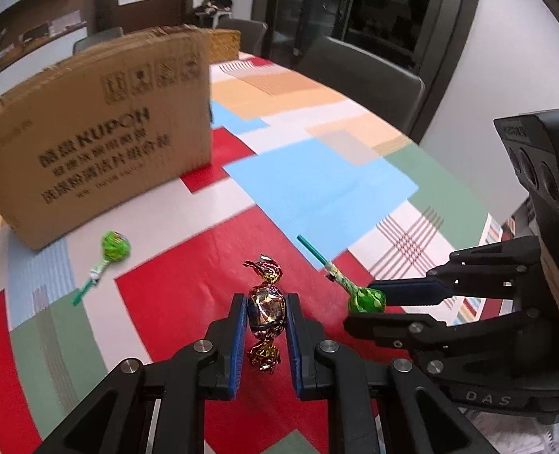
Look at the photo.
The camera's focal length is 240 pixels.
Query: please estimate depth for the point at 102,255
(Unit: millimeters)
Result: about 179 mm
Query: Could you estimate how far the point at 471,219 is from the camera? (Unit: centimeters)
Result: about 30.0 cm
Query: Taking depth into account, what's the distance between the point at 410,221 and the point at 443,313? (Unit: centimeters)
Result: about 11.7 cm
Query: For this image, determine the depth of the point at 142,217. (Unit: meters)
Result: about 0.210 m
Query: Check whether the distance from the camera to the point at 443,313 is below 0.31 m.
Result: yes
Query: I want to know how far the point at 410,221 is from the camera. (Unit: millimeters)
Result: about 265 mm
